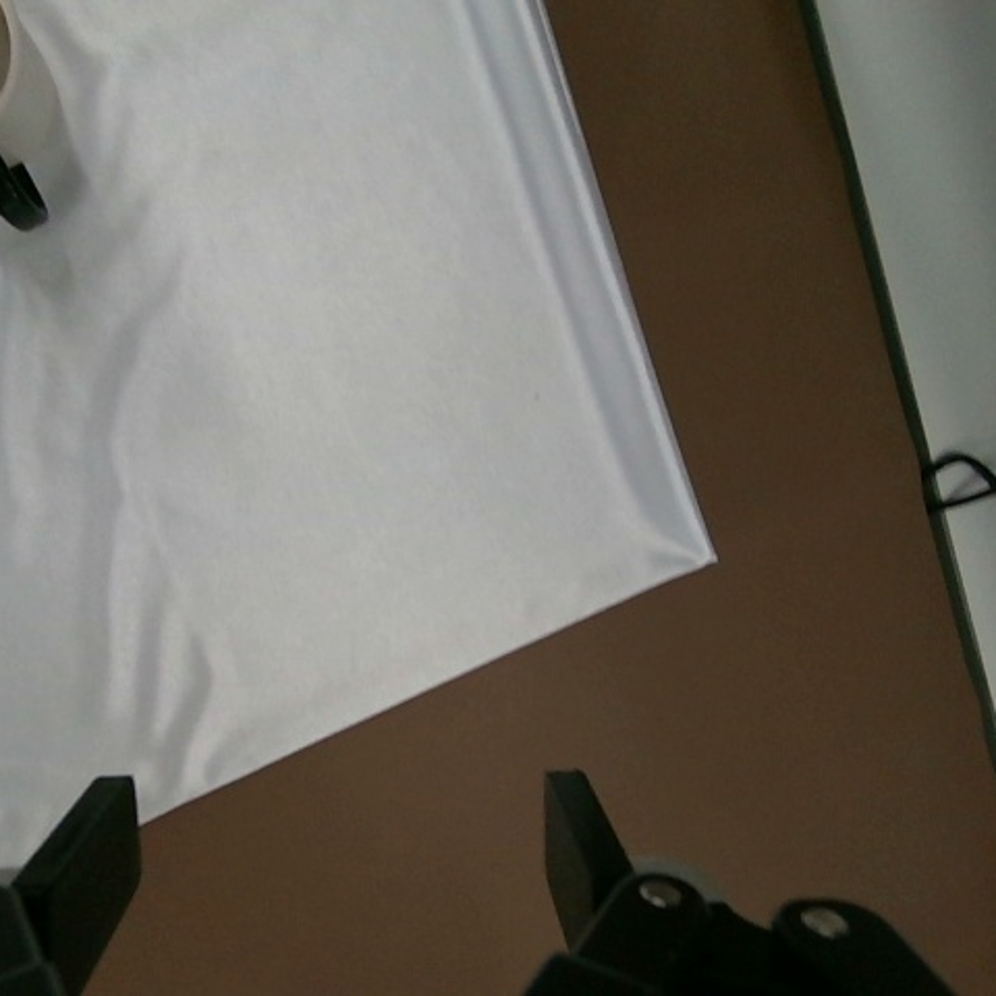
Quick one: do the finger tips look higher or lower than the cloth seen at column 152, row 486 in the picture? lower
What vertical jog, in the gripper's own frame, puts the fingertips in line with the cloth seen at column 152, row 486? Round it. 3 cm up
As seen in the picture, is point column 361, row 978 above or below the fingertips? below
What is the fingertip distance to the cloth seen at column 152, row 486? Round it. 35 cm
